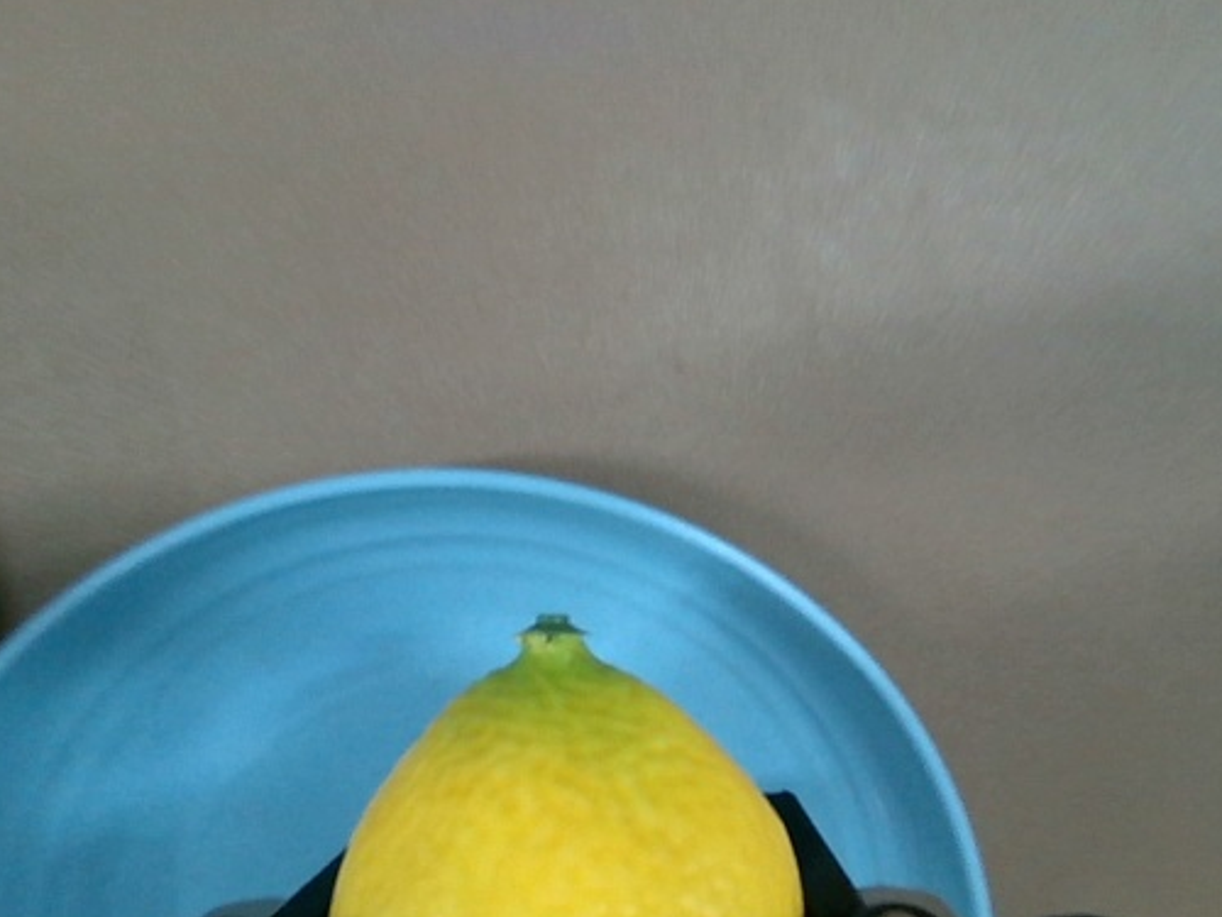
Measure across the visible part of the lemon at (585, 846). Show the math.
True size ≈ 5.4 cm
Edges: (350, 846), (790, 846)
Size in the image = 790 - 350 = 440 px
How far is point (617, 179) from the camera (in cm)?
17.7
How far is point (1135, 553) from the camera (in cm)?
19.2
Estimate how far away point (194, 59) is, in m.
0.168
